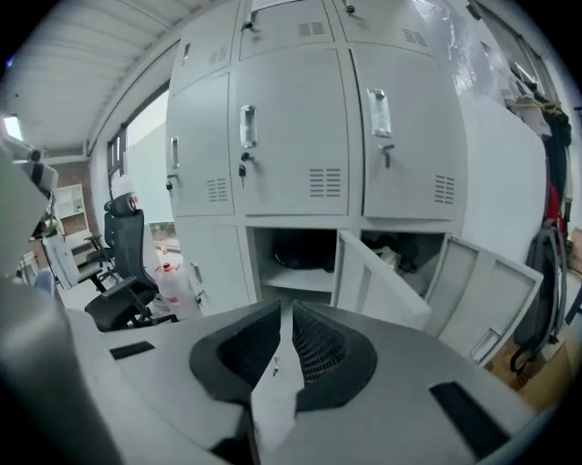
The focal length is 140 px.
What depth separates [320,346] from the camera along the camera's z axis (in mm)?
80

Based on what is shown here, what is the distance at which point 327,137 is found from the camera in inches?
10.83

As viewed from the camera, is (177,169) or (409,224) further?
(177,169)

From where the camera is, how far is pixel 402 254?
45.5cm

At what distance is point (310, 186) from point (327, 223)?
92 mm

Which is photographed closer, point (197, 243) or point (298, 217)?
point (298, 217)

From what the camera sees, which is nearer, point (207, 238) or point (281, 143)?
point (281, 143)

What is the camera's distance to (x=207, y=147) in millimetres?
342

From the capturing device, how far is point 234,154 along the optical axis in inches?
13.07

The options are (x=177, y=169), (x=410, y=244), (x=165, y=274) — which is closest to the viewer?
(x=177, y=169)

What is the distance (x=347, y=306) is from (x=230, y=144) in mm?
491

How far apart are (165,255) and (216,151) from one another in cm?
177.0

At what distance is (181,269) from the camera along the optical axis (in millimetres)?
1081

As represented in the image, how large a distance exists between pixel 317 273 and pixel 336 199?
0.304 m

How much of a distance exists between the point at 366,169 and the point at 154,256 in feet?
5.670

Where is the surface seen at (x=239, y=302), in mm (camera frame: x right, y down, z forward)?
(-187, 255, 480)

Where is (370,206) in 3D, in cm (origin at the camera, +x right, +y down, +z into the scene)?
(17.1, -5.7, 28.8)

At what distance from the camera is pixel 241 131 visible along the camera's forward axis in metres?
0.305

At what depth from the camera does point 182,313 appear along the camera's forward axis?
104.2cm

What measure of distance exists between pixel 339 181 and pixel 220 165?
12.17 inches

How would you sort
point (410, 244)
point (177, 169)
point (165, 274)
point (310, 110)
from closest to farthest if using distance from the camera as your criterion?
point (310, 110)
point (177, 169)
point (410, 244)
point (165, 274)

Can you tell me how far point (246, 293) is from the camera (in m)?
0.458

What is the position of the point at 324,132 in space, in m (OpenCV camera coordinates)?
(0.072, -0.217, 0.273)
